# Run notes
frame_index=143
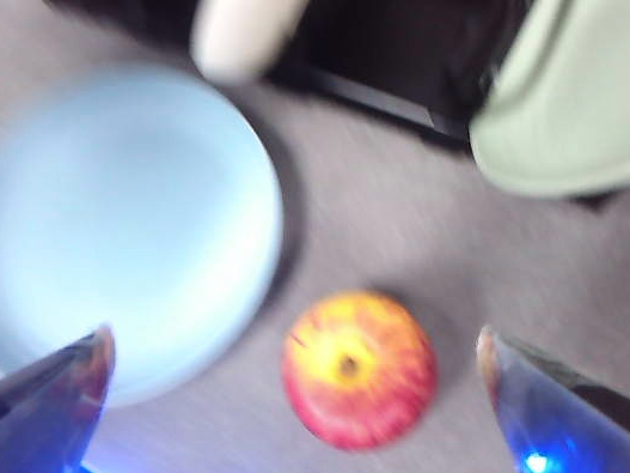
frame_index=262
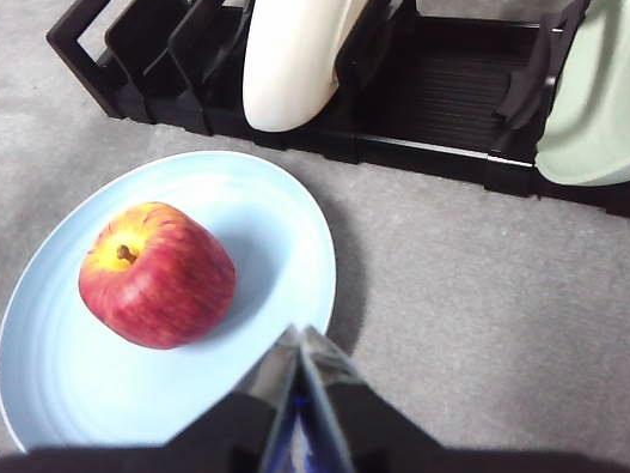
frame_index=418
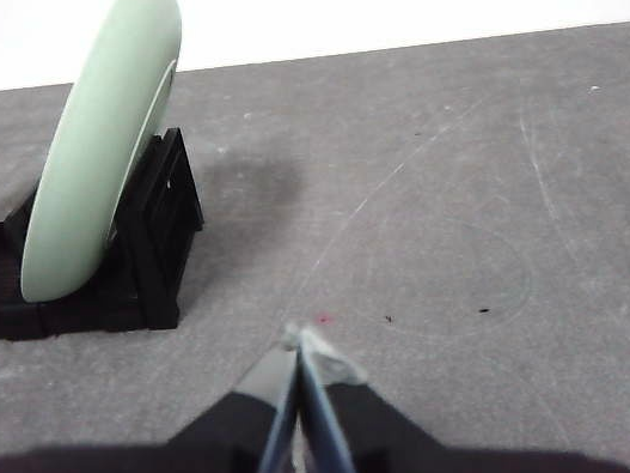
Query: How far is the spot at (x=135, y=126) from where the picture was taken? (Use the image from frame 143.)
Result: 342 mm.
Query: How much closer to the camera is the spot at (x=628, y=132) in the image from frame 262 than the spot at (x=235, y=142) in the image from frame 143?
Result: 67 mm.
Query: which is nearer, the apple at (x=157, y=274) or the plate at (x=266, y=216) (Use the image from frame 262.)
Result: The apple.
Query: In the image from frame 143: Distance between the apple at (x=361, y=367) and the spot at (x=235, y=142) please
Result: 158 mm.
